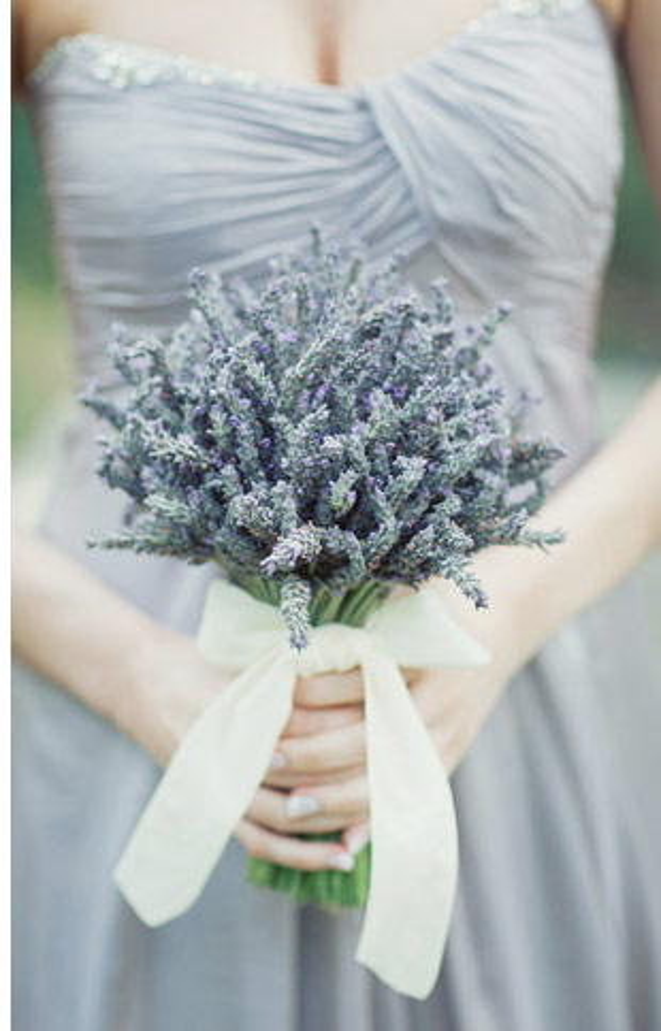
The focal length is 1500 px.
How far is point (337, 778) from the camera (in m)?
0.803
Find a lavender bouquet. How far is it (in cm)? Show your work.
Position in the image: (318, 454)
Edges: (273, 263), (363, 902)
Apparent size = √((363 − 273)² + (902 − 263)²) = 645 px
Actual size ≈ 30.6 cm
Distance = focal length × actual size / apparent size = 1500 × 30.6 / 645 = 71.2 cm
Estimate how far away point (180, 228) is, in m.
0.953
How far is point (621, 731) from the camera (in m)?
0.975
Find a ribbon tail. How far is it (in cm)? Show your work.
Position in the image: (404, 840)
Edges: (391, 661), (416, 997)
Apparent size = √((416 − 391)² + (997 − 661)²) = 337 px
Actual size ≈ 17.3 cm
Distance = focal length × actual size / apparent size = 1500 × 17.3 / 337 = 77.0 cm
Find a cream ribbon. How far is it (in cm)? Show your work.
Position in the image: (254, 738)
Edges: (271, 606), (395, 989)
Apparent size = √((395 − 271)² + (989 − 606)²) = 403 px
Actual size ≈ 20.9 cm
Distance = focal length × actual size / apparent size = 1500 × 20.9 / 403 = 77.8 cm
